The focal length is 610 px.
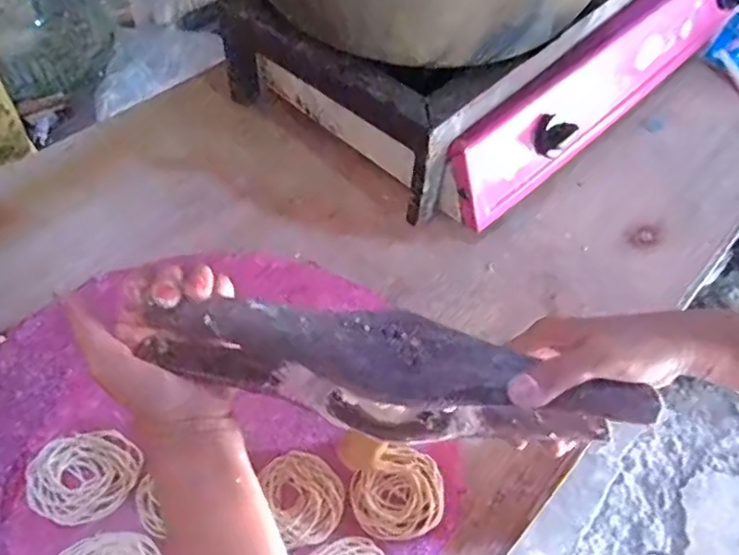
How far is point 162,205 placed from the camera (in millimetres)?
680

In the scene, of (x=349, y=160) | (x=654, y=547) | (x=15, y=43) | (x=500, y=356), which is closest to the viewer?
(x=500, y=356)

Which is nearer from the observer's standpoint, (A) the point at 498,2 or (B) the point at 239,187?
(A) the point at 498,2

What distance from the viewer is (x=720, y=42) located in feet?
2.85

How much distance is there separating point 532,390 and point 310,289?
0.976ft

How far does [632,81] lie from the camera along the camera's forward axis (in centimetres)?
83.8

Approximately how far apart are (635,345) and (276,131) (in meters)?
0.53

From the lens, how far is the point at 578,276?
25.84 inches

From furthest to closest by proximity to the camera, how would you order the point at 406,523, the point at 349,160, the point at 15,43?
the point at 15,43 → the point at 349,160 → the point at 406,523

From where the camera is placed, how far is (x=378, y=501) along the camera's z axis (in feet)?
1.58

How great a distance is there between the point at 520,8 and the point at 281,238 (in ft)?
1.06

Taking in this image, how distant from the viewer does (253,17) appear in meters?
0.64

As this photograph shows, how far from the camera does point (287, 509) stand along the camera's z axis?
473 millimetres

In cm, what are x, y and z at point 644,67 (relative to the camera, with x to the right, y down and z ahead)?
(37.6, -28.6, 83.3)

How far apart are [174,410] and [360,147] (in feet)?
1.42

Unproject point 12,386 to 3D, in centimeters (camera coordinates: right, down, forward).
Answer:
(-30.3, 9.2, 51.6)

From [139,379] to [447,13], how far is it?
391 mm

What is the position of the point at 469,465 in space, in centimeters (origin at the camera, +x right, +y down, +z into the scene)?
(8.4, 15.8, 51.3)

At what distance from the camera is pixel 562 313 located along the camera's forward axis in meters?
0.63

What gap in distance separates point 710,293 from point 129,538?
180.7 centimetres

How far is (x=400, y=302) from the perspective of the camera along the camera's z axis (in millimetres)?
603

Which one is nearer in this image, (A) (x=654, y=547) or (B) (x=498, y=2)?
(B) (x=498, y=2)
